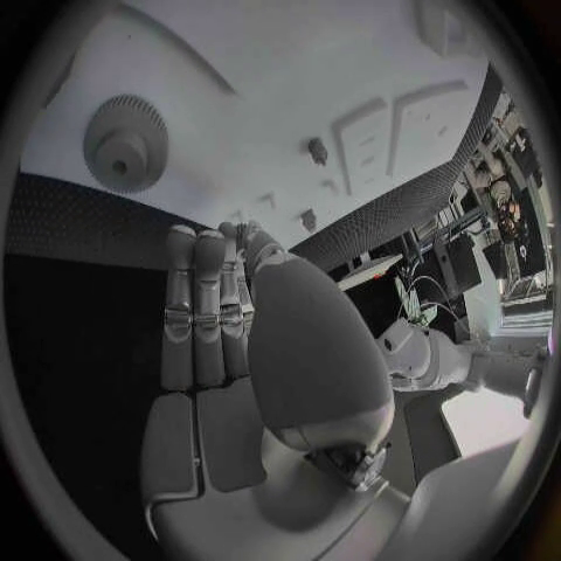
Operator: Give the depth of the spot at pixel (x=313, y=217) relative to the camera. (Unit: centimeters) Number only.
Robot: 20.8
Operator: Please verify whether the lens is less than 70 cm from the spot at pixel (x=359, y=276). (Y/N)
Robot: N
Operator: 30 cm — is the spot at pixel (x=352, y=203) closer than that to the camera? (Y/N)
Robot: Y
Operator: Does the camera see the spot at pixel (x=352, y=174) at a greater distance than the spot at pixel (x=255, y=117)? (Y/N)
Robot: Y
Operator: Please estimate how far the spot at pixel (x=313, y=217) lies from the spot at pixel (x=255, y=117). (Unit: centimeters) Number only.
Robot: 14.0
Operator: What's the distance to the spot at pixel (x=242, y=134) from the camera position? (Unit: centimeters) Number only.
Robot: 9.5
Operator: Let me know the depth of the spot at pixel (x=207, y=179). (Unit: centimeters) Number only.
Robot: 11.9
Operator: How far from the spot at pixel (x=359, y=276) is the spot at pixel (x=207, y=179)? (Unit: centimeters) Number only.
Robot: 147.6
